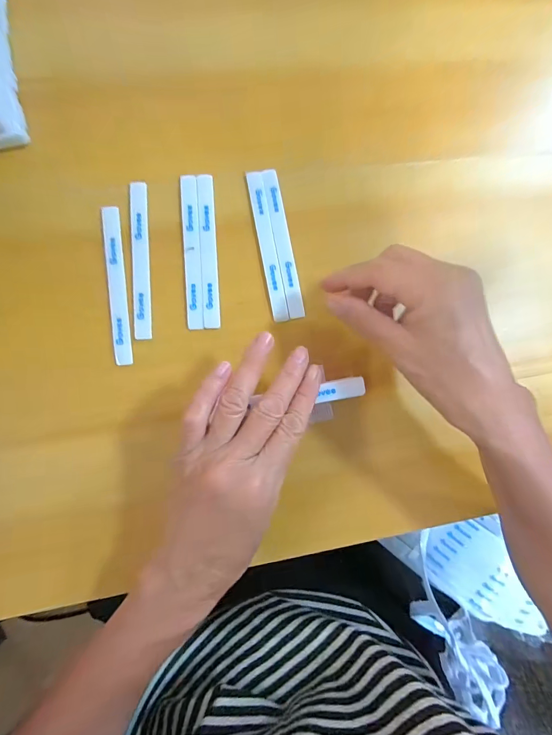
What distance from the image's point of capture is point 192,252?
27.0 centimetres

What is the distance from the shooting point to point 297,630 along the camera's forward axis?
29.9cm

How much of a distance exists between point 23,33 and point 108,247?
15.21 inches

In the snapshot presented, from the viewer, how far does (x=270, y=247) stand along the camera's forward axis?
10.86 inches

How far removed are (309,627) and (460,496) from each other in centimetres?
16.8

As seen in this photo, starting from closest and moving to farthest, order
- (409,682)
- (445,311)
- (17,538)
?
(445,311) < (409,682) < (17,538)

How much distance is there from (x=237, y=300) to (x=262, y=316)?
0.023 metres

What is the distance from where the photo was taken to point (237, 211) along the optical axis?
0.907ft

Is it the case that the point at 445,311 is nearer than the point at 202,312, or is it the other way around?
the point at 445,311

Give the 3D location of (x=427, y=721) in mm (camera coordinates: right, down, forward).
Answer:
(92, 216, 213)

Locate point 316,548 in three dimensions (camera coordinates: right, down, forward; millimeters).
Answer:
(31, 137, 265)

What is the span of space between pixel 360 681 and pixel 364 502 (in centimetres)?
12.3

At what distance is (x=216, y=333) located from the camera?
27.0 centimetres

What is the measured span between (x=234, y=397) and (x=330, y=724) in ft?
0.743

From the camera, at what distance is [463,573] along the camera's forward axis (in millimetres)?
386

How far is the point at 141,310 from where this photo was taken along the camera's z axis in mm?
264

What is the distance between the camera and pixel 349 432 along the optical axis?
0.281m

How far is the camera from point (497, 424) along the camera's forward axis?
0.195m

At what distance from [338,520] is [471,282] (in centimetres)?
19.2

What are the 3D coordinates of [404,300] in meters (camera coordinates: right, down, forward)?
(0.077, -0.040, 0.209)

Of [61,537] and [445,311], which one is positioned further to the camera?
[61,537]

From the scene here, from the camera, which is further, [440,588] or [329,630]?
[440,588]

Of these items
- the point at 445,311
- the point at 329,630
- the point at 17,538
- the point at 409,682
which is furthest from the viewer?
the point at 17,538
